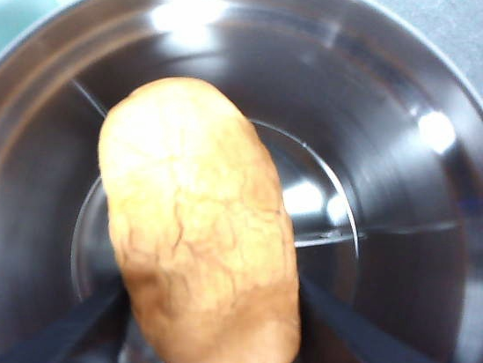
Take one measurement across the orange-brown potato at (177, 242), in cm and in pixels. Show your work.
Real span ≈ 4.6 cm
Endpoints: (116, 260), (286, 212)
Span in pixels = sqrt((286 - 116)^2 + (260 - 212)^2) = 177 px
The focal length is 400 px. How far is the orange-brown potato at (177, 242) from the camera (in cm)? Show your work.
Distance = focal length * real span / span in pixels = 400 * 4.6 / 177 = 10.4 cm
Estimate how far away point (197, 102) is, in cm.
10.7
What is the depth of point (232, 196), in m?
0.10
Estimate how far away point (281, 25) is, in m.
0.12
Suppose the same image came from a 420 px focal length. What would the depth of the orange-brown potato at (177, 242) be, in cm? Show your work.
Distance = focal length * real span / span in pixels = 420 * 4.6 / 177 = 10.9 cm
